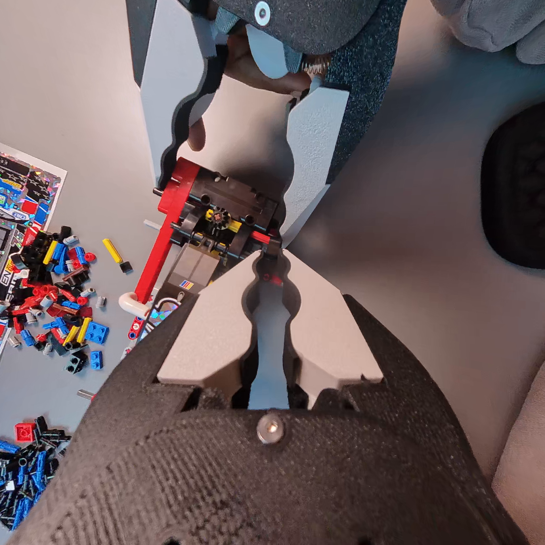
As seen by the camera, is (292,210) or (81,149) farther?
(81,149)

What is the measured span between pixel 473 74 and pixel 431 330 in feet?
0.69

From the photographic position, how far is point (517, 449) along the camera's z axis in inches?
7.28

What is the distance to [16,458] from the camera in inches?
8.24

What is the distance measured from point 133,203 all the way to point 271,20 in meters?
0.17

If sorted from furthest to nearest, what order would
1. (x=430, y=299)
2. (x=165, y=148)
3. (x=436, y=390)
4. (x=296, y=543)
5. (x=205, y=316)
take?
(x=430, y=299) > (x=165, y=148) > (x=205, y=316) > (x=436, y=390) > (x=296, y=543)

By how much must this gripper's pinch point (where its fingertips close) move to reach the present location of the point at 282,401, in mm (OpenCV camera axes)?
(9, 129, 51)

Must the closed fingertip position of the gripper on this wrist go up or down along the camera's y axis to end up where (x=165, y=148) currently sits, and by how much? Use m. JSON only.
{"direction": "up", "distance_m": 0.056}

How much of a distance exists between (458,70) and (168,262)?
28.5 cm

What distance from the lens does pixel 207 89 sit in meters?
0.11

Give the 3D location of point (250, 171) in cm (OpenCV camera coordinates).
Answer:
(-1.9, -8.6, 19.5)

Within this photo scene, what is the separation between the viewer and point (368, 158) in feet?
0.62

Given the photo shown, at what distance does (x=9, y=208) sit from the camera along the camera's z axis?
0.669ft

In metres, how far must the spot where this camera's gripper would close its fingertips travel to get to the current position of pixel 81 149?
0.20

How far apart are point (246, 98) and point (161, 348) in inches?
8.21

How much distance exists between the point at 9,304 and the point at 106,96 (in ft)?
0.67

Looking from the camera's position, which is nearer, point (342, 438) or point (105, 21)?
point (342, 438)

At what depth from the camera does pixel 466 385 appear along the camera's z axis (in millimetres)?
195

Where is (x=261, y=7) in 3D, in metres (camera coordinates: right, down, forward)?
(-0.004, -0.094, 0.081)

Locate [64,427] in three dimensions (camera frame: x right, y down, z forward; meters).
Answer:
(-0.193, 0.145, 0.213)

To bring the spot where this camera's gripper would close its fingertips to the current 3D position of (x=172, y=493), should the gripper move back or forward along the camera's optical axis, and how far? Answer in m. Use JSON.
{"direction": "back", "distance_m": 0.111}

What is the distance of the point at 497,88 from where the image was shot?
182mm

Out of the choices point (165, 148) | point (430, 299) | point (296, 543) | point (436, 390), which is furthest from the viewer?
point (430, 299)

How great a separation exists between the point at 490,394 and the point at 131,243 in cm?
33.7

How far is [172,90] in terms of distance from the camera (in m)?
0.11

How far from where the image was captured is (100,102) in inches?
7.77

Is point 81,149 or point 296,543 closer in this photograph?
point 296,543
